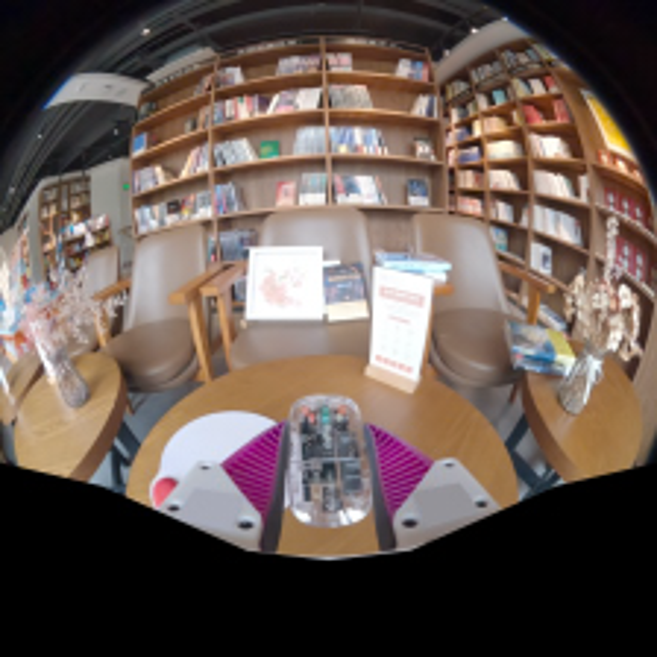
Q1. I need to know which of the surface at (215,197) and the surface at (435,423) is farther from the camera.
A1. The surface at (215,197).

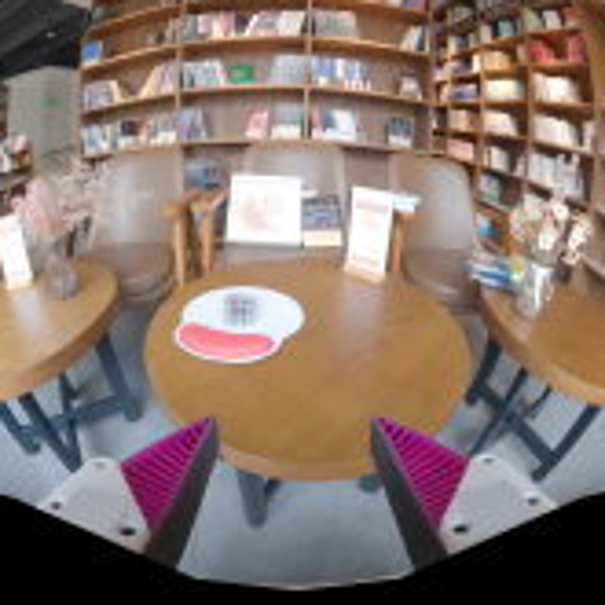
Q2. I need to know which of the surface at (390,170) and the surface at (229,522) is farther from the camera.
A2. The surface at (390,170).

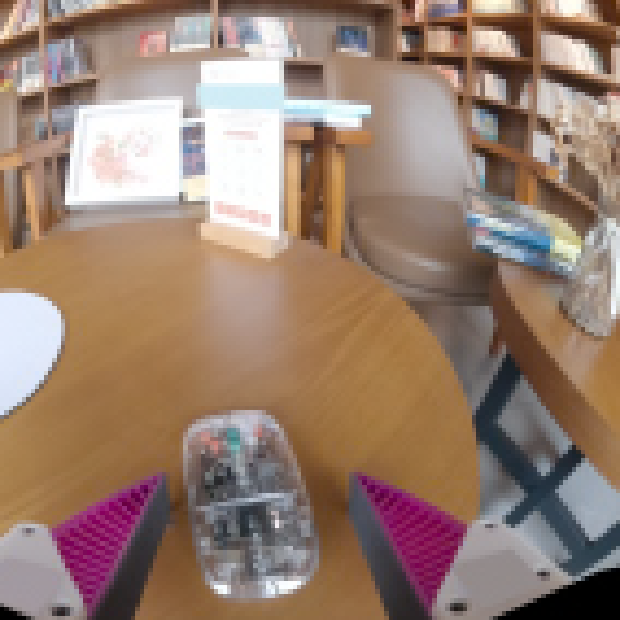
Q3. I need to know which of the surface at (395,482) and the surface at (181,587) is farther from the camera.
A3. The surface at (395,482).

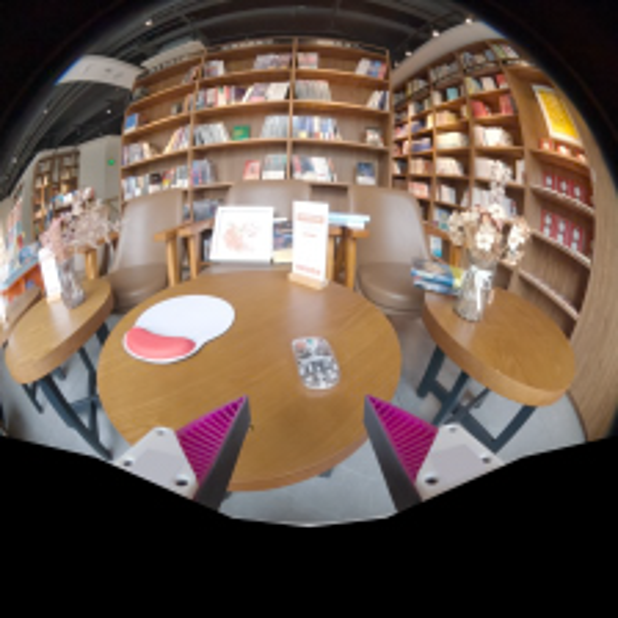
Q4. I need to know which of the surface at (404,442) and the surface at (406,144) is farther from the camera.
A4. The surface at (406,144).

